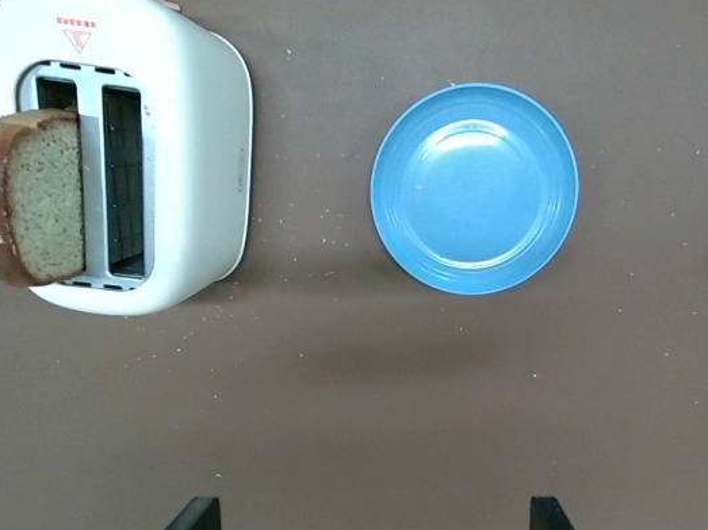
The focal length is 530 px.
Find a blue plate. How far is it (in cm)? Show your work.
Position in the image: (474, 183)
Edges: (474, 84), (474, 294)
Apparent size = 294 - 84 = 210 px
Actual size ~ 19.6 cm
Distance = focal length * actual size / apparent size = 530 * 19.6 / 210 = 49.5 cm
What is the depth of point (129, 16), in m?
0.330
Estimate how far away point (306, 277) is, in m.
0.543
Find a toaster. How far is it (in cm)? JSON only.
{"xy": [157, 87], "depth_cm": 34.2}
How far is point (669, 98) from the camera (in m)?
0.502
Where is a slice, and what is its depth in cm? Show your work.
Position in the image: (29, 210)
Edges: (23, 112), (31, 283)
Apparent size = sqrt((31 - 23)**2 + (283 - 112)**2) = 171 px
Actual size ~ 10.3 cm
Distance = focal length * actual size / apparent size = 530 * 10.3 / 171 = 31.9 cm
